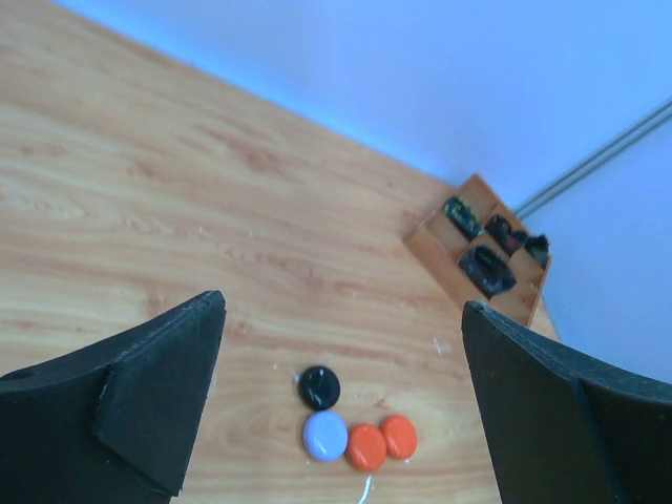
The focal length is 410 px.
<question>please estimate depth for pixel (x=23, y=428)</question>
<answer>2.5 inches or so.</answer>
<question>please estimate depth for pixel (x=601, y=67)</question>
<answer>29.9 inches or so.</answer>
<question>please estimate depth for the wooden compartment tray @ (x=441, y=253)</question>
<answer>26.8 inches or so.</answer>
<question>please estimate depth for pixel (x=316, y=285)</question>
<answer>21.6 inches or so.</answer>
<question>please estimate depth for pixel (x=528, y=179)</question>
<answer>39.3 inches or so.</answer>
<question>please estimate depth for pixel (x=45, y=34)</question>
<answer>20.2 inches or so.</answer>
